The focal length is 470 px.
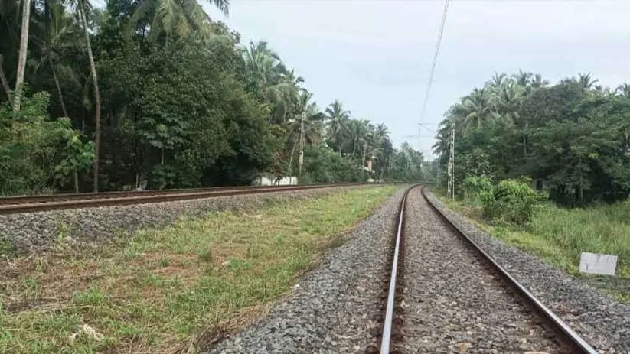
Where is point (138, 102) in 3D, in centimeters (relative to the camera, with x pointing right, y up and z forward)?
(-852, 361, 2278)

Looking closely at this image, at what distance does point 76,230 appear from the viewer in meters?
8.73

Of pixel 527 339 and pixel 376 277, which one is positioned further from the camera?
pixel 376 277

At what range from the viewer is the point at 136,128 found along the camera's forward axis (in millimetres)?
22969

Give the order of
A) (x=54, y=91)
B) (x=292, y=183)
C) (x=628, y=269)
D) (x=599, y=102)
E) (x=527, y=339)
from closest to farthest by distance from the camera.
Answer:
(x=527, y=339) → (x=628, y=269) → (x=54, y=91) → (x=599, y=102) → (x=292, y=183)

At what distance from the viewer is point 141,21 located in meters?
26.8

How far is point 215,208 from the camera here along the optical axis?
14.4m

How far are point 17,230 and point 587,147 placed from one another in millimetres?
29904

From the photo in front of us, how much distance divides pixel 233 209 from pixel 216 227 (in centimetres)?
320

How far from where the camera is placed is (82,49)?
90.0 ft

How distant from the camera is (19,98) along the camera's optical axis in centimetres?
1584

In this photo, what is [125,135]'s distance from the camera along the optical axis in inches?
933

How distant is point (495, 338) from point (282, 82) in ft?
167

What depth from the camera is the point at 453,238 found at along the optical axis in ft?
40.7

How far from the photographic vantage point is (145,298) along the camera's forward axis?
604 centimetres

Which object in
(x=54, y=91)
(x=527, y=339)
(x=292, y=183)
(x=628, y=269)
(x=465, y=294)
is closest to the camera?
(x=527, y=339)

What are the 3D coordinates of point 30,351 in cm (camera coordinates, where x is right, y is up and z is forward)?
(-252, -154, 418)

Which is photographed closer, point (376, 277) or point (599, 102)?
point (376, 277)

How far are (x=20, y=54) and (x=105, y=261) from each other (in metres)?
14.4

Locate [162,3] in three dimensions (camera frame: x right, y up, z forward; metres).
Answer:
(-7.42, 8.46, 23.03)

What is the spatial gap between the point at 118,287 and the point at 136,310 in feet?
3.51

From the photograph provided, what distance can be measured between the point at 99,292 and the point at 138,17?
21.5m
